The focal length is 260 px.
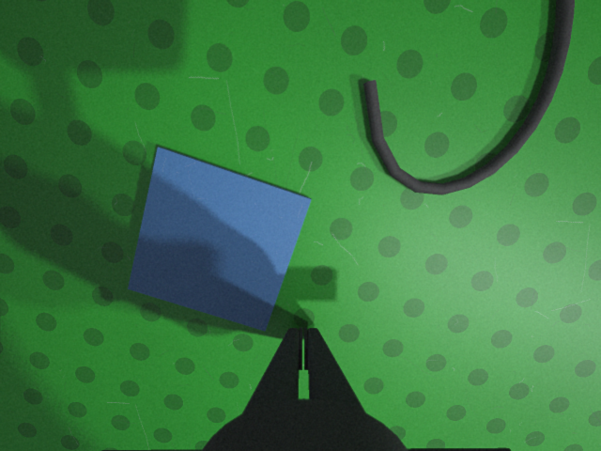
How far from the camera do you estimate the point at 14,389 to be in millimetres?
158

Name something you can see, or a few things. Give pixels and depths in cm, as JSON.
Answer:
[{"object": "tile", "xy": [215, 240], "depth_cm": 13.1}]

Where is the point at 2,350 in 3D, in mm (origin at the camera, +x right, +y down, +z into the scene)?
(-173, 73, 152)

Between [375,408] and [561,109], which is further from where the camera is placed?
[375,408]

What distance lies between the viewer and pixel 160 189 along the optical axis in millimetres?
126

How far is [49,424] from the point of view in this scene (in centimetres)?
16.3

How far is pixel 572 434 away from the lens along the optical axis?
0.525 ft

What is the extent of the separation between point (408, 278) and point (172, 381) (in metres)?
0.149

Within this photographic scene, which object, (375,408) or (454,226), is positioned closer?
(454,226)

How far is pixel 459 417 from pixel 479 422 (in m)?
0.013

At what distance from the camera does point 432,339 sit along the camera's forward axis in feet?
0.482

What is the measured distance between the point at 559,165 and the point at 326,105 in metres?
0.116

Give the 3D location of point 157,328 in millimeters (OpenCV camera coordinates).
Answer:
(-81, 58, 147)

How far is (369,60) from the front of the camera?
0.117 metres

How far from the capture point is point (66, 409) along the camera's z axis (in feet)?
0.526

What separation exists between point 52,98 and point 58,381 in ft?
0.522

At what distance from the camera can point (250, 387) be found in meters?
0.155
